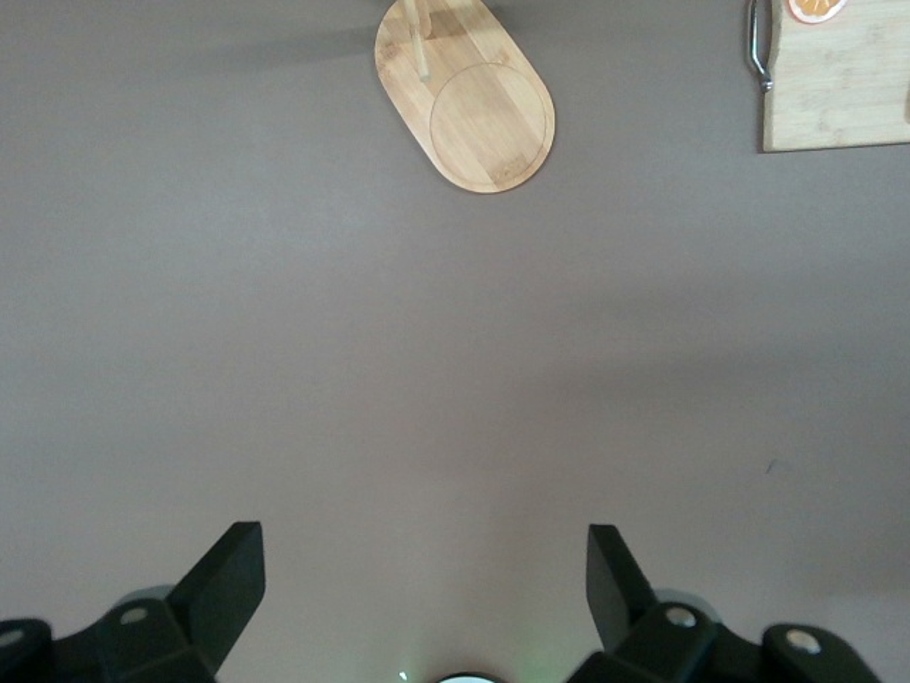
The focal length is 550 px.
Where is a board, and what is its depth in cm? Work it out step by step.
Location: (481, 117)
Endpoints: (409, 127), (519, 50)
Apparent span = sqrt((519 - 409)^2 + (127 - 50)^2) = 134 px
Real span ≈ 13.5 cm
Distance = focal length * real span / apparent span = 550 * 13.5 / 134 = 55.4 cm
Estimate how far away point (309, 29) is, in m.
0.562
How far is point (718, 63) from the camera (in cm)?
55.8
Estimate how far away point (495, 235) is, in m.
0.596
